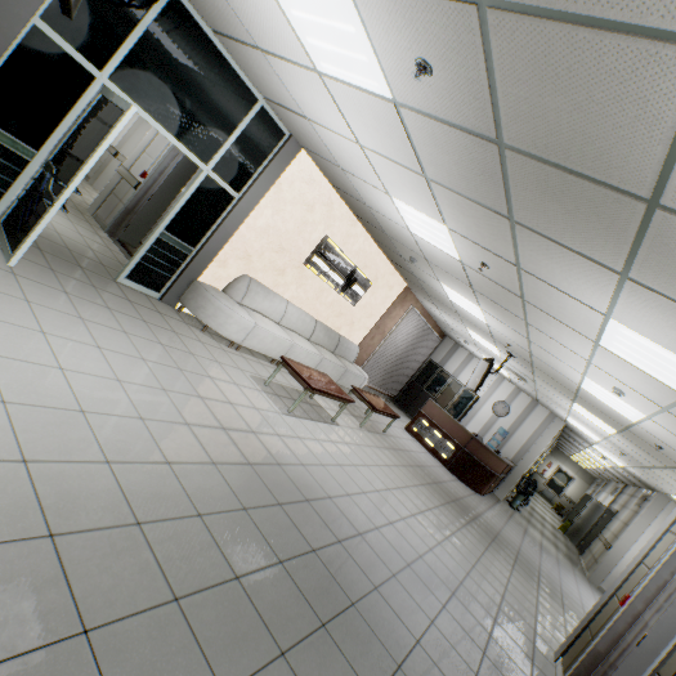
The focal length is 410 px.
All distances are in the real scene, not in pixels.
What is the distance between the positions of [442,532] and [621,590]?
90.7 inches

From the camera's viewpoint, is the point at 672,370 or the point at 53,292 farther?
the point at 53,292

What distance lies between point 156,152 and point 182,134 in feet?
9.91

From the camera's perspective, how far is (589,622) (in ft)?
16.6

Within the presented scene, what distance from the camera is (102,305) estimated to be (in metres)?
4.84

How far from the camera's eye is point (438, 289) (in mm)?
8741

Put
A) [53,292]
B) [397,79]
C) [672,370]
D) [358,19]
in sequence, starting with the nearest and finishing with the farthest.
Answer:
[358,19] < [397,79] < [672,370] < [53,292]

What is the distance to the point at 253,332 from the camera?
6.98 meters

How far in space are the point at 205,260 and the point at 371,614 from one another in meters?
5.26

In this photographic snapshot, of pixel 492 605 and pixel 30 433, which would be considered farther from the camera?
pixel 492 605

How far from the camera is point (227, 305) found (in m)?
6.57

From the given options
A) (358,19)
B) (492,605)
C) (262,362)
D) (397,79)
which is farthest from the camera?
(262,362)

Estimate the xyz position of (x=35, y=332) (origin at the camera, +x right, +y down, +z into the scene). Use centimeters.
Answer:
(-247, -5, 346)

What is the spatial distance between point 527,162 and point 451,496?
787 centimetres

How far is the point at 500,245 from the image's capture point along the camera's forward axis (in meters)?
4.25

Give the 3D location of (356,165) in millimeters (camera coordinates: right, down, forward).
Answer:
(245, -2289, 5333)

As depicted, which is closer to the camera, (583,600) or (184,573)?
(184,573)

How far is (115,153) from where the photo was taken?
10.7 meters

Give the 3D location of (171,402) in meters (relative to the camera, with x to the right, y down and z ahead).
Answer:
(-1.59, 0.61, 4.04)

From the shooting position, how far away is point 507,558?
7.83 meters

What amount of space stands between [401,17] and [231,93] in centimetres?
379

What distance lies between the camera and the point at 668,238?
2357mm

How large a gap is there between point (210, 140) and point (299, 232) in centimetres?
236
